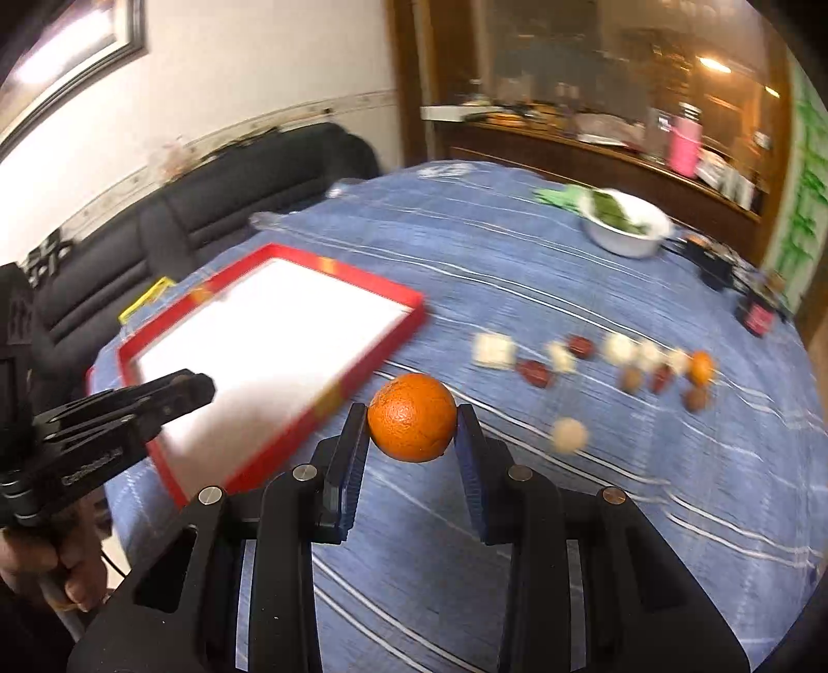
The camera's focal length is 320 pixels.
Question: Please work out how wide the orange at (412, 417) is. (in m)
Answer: 0.031

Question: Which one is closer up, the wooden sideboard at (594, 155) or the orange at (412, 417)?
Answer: orange

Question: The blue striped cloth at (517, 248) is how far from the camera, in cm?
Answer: 37.4

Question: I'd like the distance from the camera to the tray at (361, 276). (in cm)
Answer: 31.9

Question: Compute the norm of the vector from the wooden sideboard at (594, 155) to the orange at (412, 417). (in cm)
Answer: 84.8

